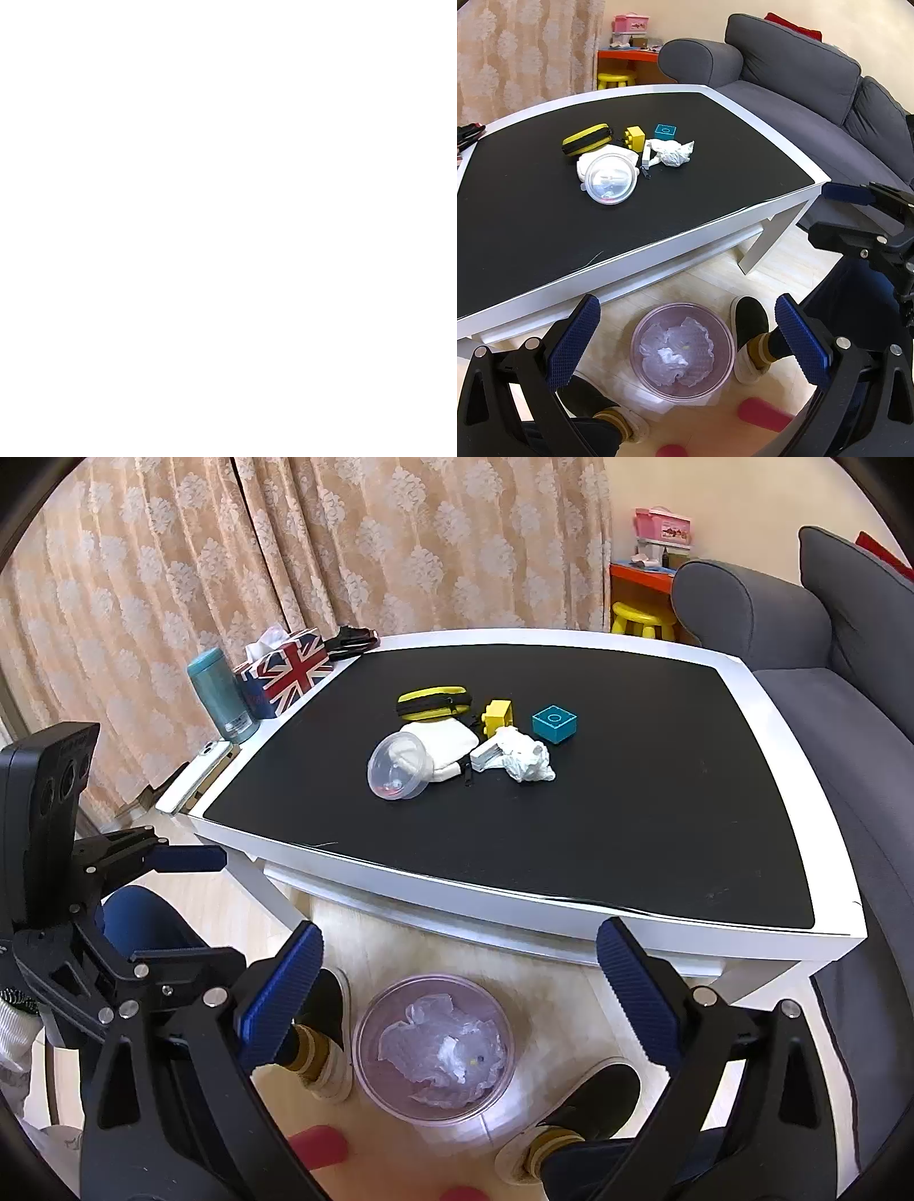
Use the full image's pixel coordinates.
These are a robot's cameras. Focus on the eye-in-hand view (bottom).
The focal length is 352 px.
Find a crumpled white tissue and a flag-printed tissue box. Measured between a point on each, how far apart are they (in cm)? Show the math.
Crumpled white tissue: pixel (529, 757), depth: about 27.0 cm
Flag-printed tissue box: pixel (289, 672), depth: about 49.8 cm
Difference in the image plane: about 39.4 cm
Depth difference = 49.8 - 27.0 = 22.8 cm
Straight-line distance = sqrt(difference in the image plane^2 + depth difference^2) = sqrt(39.4^2 + 22.8^2) = 45.5 cm
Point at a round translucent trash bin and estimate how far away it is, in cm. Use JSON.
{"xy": [358, 1047], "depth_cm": 38.6}
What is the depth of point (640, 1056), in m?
0.463
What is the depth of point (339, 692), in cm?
51.0
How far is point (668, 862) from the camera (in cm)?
22.3
